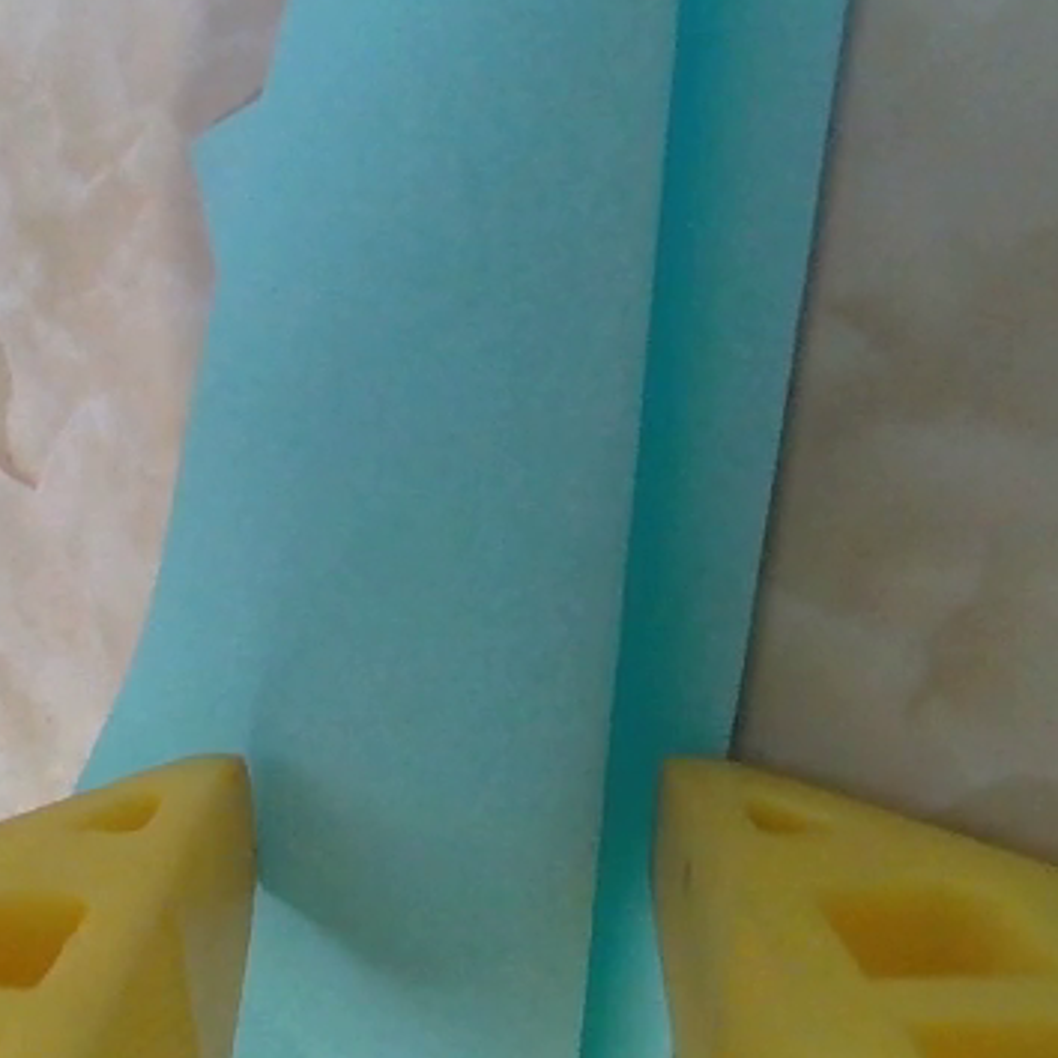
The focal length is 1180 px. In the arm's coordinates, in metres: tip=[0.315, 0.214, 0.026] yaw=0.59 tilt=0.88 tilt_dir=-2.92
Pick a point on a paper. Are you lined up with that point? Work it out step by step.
Paper: at (384, 620)
Spot straight below the gripper: (456, 815)
Error right in the image ≈ -0.008 m
Error up in the image ≈ 0.015 m
Image right, in the arm's axes = (cos(yaw), sin(yaw)) = (cos(0.59), sin(0.59)) = (0.831, 0.556)
Image up, in the arm's axes = (-sin(yaw), cos(yaw)) = (-0.556, 0.831)
Move = error right × image right + error up × image up = -0.008 × (0.831, 0.556) + 0.015 × (-0.556, 0.831) = (-0.015, 0.008) m
New position = tip + move = (0.315, 0.214) + (-0.015, 0.008) = (0.300, 0.222) m
Distance to move = √((-0.015)² + 0.008²) = 0.017 m
Lined up (within 0.02 m)? 0.017 < 0.02, so yes
